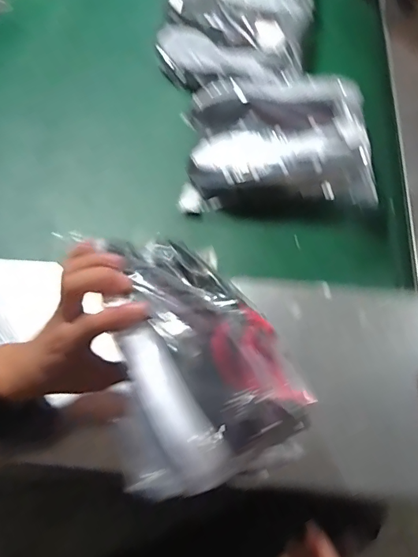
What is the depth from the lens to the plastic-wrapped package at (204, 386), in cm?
39.0
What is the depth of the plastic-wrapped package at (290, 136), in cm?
66.6
